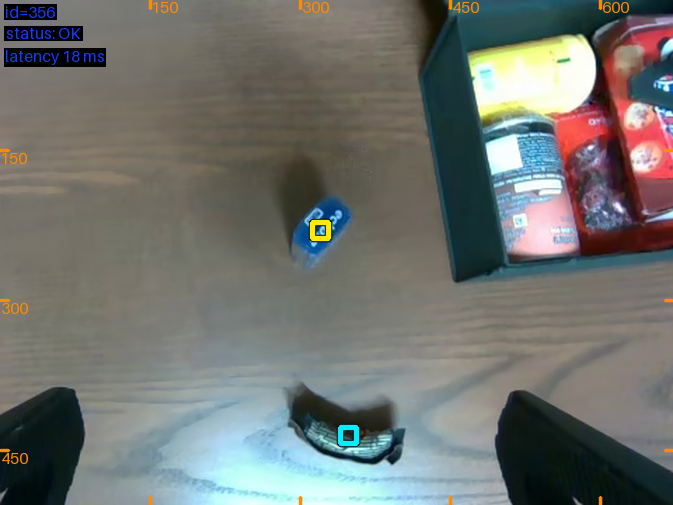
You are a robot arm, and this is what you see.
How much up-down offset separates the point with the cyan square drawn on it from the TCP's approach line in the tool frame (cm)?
17.8 centimeters down.

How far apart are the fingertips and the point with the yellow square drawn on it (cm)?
19.9 centimeters.

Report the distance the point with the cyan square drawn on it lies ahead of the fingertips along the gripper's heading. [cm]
15.5 centimeters.

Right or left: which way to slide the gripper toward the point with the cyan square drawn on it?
Right.

